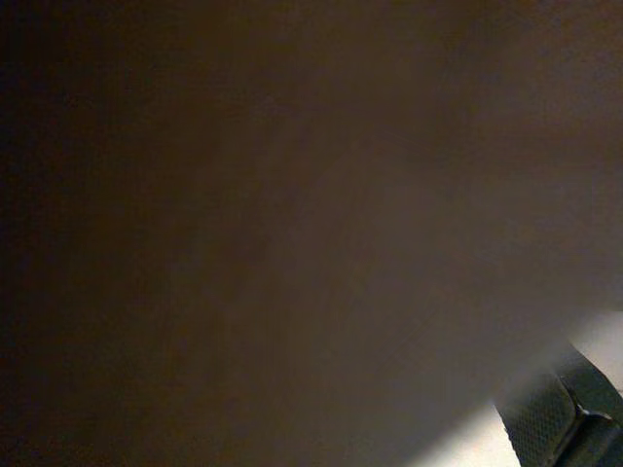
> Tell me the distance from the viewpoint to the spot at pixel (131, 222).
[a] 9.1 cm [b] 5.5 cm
a
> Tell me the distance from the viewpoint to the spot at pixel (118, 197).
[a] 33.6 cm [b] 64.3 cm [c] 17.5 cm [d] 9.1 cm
d
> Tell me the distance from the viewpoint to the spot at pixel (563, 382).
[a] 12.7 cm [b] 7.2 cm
b
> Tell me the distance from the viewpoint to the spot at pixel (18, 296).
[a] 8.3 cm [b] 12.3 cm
a
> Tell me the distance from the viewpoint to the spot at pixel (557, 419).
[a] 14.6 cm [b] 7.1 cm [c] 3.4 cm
b
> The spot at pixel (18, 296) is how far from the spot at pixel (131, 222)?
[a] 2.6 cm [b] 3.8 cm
a
